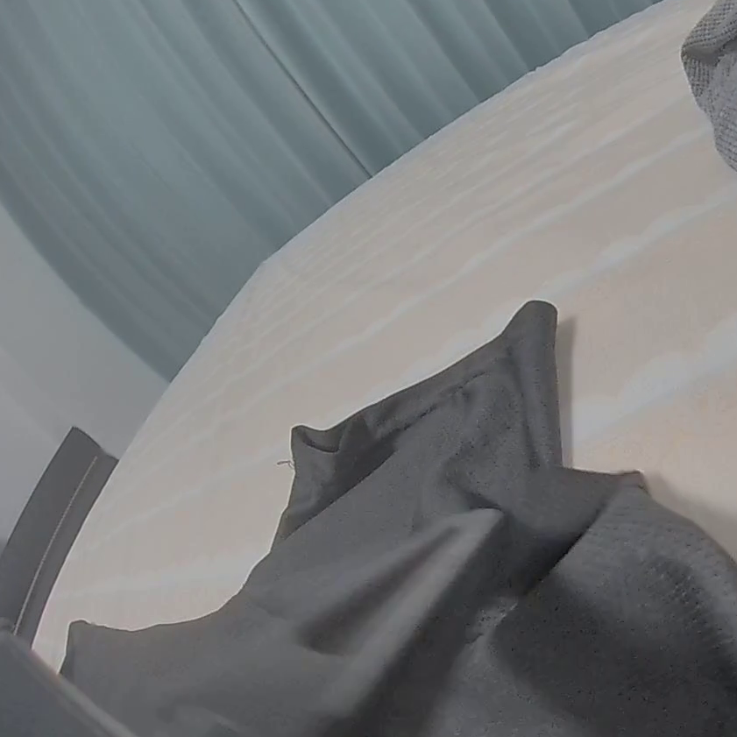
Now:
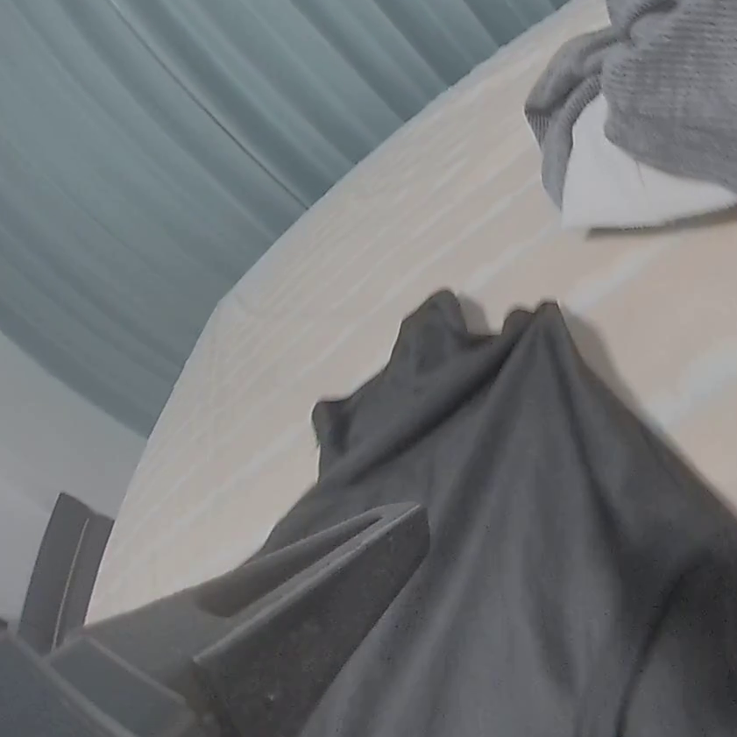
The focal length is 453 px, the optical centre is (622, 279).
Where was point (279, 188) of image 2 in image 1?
[344, 153]
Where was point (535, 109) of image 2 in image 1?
[697, 54]
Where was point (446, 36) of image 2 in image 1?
[537, 22]
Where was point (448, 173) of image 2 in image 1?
[548, 137]
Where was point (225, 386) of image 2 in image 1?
[250, 349]
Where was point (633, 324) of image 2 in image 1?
out of view
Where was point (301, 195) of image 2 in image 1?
[365, 163]
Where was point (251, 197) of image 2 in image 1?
[314, 158]
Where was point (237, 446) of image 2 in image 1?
[245, 425]
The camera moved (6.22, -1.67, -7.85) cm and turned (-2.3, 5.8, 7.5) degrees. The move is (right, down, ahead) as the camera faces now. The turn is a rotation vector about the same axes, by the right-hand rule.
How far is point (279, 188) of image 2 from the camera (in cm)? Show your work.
Match in image 1: (344, 153)
Lens distortion: too large to triangulate
Depth ≈ 120.8 cm
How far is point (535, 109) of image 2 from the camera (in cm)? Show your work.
Match in image 1: (697, 54)
Lens distortion: too large to triangulate
Depth ≈ 30.6 cm
